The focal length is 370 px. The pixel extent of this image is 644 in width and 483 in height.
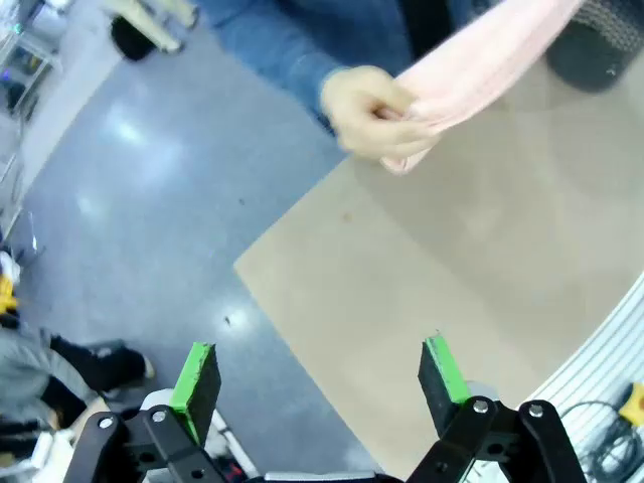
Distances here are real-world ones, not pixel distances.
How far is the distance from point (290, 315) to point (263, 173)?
4.199 ft

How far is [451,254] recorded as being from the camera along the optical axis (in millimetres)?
652

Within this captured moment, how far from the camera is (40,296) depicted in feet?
7.953

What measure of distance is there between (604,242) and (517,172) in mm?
225

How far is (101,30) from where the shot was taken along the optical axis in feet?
9.662

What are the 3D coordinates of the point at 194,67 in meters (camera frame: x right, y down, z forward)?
(-0.885, -1.254, 2.239)

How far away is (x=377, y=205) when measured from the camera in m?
0.714

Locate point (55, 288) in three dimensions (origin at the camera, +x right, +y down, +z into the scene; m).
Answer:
(-2.114, 0.327, 2.358)

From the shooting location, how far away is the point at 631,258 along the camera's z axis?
52.6 centimetres

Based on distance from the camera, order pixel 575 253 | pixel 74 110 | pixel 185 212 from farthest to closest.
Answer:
1. pixel 74 110
2. pixel 185 212
3. pixel 575 253

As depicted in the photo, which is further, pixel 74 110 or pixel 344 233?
pixel 74 110

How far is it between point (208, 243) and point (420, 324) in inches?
59.04

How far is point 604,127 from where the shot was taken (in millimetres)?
579

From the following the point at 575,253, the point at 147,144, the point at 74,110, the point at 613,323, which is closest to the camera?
the point at 575,253

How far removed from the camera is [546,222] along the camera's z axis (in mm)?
600

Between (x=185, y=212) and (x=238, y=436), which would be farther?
(x=185, y=212)

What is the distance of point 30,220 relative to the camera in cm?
270.0

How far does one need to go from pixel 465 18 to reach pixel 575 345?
26.35 inches

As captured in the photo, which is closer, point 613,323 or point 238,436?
point 613,323

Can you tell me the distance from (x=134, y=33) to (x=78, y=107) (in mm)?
1046

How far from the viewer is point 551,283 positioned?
1.900ft

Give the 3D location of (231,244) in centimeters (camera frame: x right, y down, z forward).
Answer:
(-46.4, -1.7, 186.0)

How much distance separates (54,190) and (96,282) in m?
1.179
